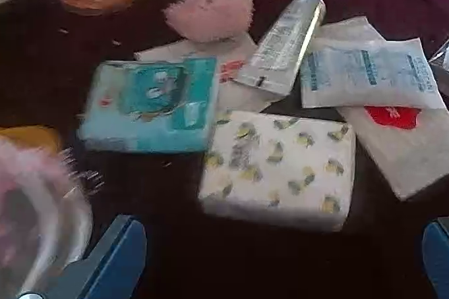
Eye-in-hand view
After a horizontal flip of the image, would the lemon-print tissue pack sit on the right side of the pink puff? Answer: no
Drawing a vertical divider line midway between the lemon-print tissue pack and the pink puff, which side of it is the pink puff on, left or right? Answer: left
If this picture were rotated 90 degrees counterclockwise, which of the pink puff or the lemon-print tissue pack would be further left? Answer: the pink puff
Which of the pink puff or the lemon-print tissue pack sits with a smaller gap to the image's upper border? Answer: the pink puff
